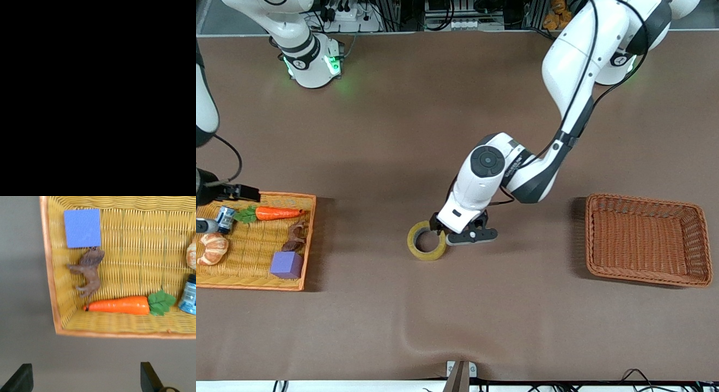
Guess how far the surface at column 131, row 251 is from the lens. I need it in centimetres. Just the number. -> 38.4
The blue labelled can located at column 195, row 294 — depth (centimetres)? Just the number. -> 36.3
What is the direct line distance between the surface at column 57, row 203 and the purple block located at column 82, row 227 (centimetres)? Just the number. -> 6.9
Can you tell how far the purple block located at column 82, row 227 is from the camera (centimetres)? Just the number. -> 31.2
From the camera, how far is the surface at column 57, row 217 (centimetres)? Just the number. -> 33.5
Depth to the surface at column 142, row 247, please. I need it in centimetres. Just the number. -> 38.3
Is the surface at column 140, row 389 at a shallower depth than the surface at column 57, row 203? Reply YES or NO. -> NO.
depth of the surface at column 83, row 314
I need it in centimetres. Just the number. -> 40.3
